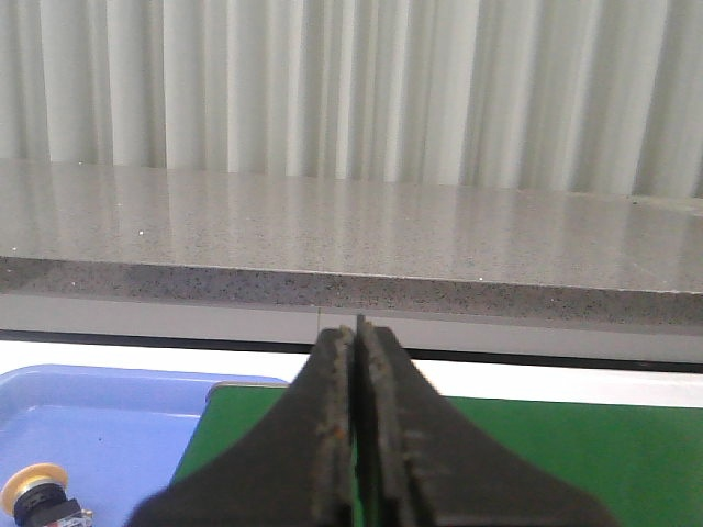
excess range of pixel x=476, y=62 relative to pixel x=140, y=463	60 cm.
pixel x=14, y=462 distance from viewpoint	40 cm.
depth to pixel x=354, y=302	58 cm.
